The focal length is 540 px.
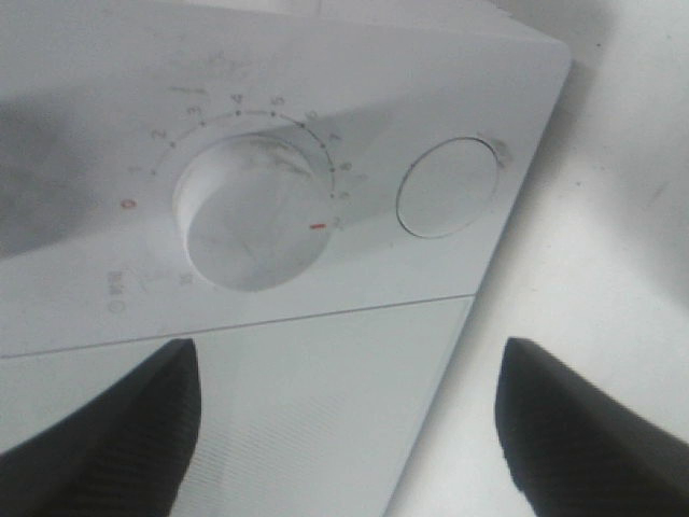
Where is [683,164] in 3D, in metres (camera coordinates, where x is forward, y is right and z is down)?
(0.144, 0.090, -0.019)

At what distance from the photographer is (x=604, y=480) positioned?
0.08 m

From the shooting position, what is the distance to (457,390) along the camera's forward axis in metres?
0.24

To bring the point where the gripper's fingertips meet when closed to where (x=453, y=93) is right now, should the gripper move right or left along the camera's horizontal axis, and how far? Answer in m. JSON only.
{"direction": "right", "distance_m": 0.029}

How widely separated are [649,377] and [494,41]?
10.4 centimetres

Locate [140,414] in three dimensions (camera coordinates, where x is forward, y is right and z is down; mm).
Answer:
(88, -33, 29)

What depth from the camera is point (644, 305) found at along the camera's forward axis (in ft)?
0.51

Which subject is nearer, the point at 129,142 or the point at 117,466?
the point at 117,466

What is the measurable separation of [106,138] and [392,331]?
117 millimetres

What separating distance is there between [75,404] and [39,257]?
5.3cm

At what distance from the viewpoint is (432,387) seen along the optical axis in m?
0.23

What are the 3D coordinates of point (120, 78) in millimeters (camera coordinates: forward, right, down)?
(112, -47, -33)

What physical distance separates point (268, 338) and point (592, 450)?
0.11 m

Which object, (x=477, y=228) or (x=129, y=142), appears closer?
(x=129, y=142)

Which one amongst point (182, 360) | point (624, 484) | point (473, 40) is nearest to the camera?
point (624, 484)

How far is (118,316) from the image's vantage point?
14.6cm

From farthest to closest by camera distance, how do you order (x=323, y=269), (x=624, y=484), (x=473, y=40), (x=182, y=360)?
(x=323, y=269) → (x=473, y=40) → (x=182, y=360) → (x=624, y=484)

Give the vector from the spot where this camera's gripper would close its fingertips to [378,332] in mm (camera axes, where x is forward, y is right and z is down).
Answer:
(71, 12, 2)

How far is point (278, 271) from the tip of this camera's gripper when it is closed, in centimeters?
3.3

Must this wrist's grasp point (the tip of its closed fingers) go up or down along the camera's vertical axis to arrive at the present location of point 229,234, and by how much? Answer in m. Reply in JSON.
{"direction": "up", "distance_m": 0.032}

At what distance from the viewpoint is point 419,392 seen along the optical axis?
225mm

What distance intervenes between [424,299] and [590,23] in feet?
0.34

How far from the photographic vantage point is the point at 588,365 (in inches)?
6.92

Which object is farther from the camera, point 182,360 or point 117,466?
point 182,360

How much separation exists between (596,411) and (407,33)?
0.304 feet

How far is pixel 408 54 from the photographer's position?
0.440 feet

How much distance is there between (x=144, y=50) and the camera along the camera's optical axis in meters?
0.11
